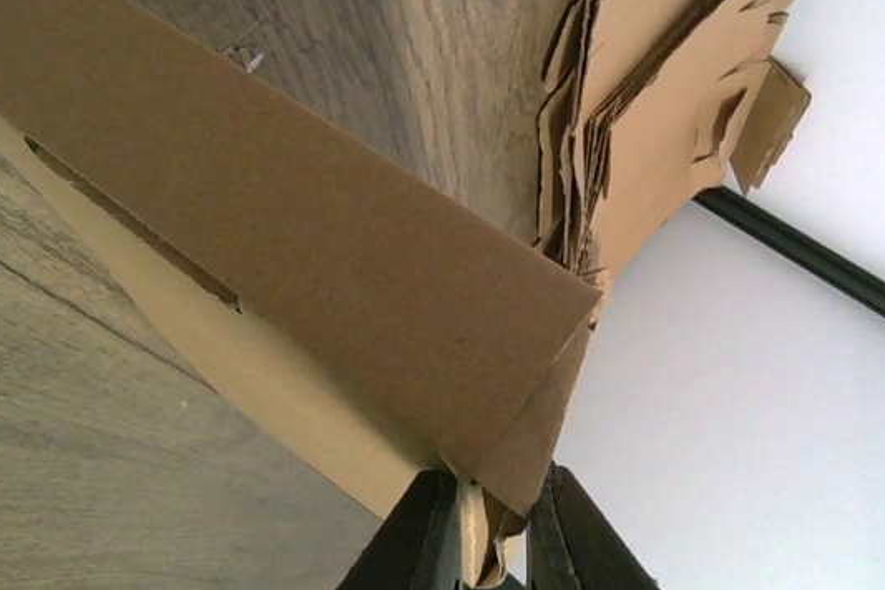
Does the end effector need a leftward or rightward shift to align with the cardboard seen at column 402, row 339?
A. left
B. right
A. left
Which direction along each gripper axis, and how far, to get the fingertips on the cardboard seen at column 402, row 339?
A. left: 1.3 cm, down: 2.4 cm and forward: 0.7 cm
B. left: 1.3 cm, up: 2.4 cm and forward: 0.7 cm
B. left: 1.3 cm, up: 2.4 cm and forward: 0.7 cm
